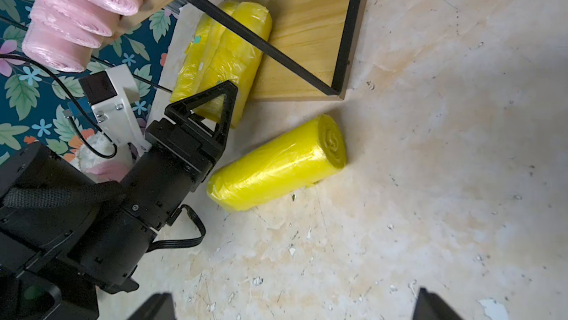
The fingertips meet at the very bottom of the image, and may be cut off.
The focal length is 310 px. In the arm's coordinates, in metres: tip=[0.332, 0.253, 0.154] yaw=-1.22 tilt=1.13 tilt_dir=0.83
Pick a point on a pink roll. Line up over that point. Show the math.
Pink roll: at (46, 46)
Going straight down, the gripper lands at: (453, 308)
Error right in the image ≈ -0.230 m
Error up in the image ≈ 0.192 m
Image right, in the arm's axes = (cos(yaw), sin(yaw)) = (cos(-1.22), sin(-1.22)) = (0.344, -0.939)
Image up, in the arm's axes = (-sin(yaw), cos(yaw)) = (0.939, 0.344)
Move = error right · image right + error up · image up = -0.230 · (0.344, -0.939) + 0.192 · (0.939, 0.344) = (0.101, 0.282) m
New position = tip + move = (0.332, 0.253) + (0.101, 0.282) = (0.433, 0.535) m
Distance to move = √(0.101² + 0.282²) = 0.300 m
Lined up already (within 0.02 m)? 0.300 ≥ 0.02, so no
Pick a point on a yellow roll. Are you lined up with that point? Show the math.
Yellow roll: at (305, 156)
Going straight down, the gripper lands at: (453, 308)
Error right in the image ≈ -0.074 m
Error up in the image ≈ 0.101 m
Image right, in the arm's axes = (cos(yaw), sin(yaw)) = (cos(-1.22), sin(-1.22)) = (0.344, -0.939)
Image up, in the arm's axes = (-sin(yaw), cos(yaw)) = (0.939, 0.344)
Move = error right · image right + error up · image up = -0.074 · (0.344, -0.939) + 0.101 · (0.939, 0.344) = (0.069, 0.104) m
New position = tip + move = (0.332, 0.253) + (0.069, 0.104) = (0.401, 0.357) m
Distance to move = √(0.069² + 0.104²) = 0.125 m
Lined up (within 0.02 m)? 0.125 ≥ 0.02, so no
